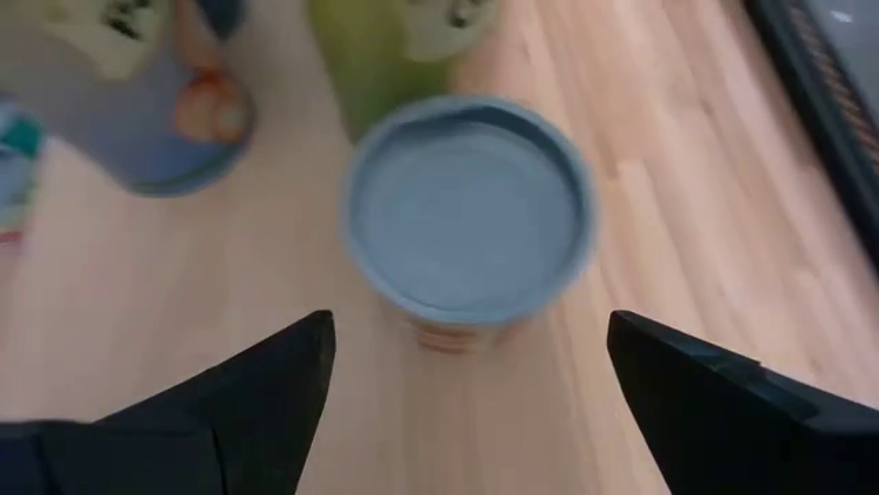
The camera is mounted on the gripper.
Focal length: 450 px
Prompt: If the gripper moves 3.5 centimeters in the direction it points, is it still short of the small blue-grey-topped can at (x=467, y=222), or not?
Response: no

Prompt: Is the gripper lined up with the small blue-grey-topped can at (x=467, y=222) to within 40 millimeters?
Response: yes

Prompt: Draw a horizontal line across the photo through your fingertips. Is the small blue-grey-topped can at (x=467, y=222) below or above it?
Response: above

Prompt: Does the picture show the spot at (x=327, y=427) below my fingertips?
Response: yes

